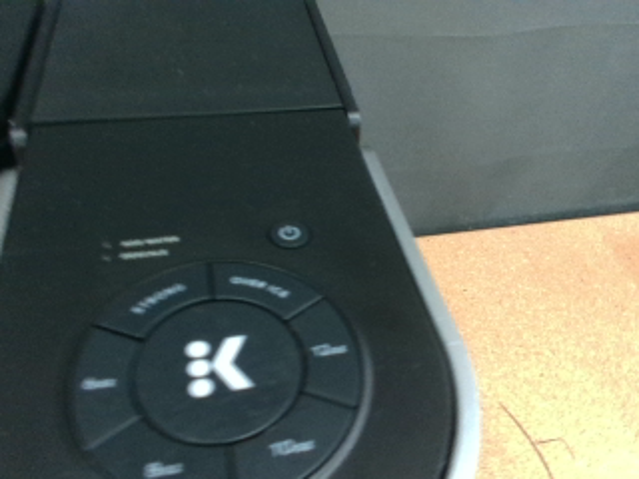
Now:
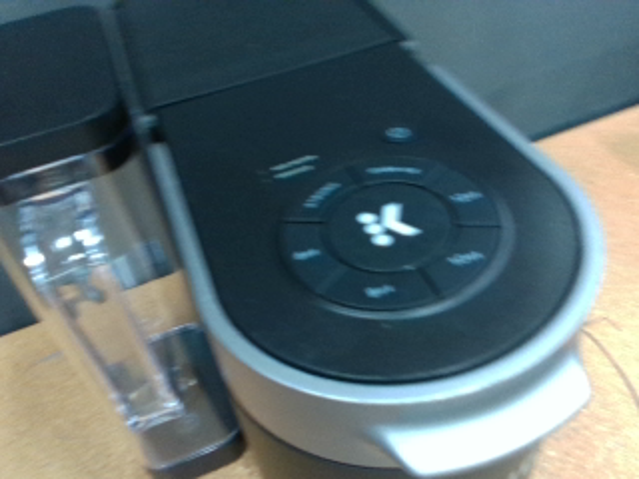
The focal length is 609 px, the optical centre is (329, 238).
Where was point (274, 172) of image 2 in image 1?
[121, 249]
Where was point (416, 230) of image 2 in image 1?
[249, 385]
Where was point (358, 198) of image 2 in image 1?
[199, 315]
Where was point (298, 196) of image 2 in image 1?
[130, 292]
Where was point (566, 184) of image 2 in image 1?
[458, 367]
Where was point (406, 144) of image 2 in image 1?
[295, 253]
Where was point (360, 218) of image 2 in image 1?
[189, 347]
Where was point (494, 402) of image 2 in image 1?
out of view
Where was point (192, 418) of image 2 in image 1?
hidden
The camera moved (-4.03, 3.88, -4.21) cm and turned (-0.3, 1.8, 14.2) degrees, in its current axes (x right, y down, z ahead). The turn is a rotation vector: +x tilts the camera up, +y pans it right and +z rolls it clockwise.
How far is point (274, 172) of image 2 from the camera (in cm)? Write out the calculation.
Match in image 1: (121, 249)
Lens distortion: small
Without the rotation = (121, 249) rotated by (0.3, -1.8, -14.2) degrees = (108, 300)
Disparity in x = 108 - 274 = -166 px
Pixels from centre = 108 - 329 = -221 px
Depth = (focal length * move right - pixels from centre * move ahead) / disparity = (609 * (-4.03) - (-221) * (-4.21)) / (-166) = (-2454.27 - 930.41) / (-166) = -3384.68 / (-166) = 20.4 cm
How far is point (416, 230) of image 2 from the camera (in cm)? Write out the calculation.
Match in image 1: (249, 385)
Lens distortion: small
Without the rotation = (249, 385) rotated by (0.3, -1.8, -14.2) degrees = (268, 400)
Disparity in y = 400 - 230 = 170 px
Pixels from centre = 400 - 238 = 162 px
Depth = (focal length * move down - pixels from centre * move ahead) / disparity = (609 * 3.88 - 162 * (-4.21)) / 170 = (2362.92 - (-682.02)) / 170 = 3044.94 / 170 = 17.9 cm
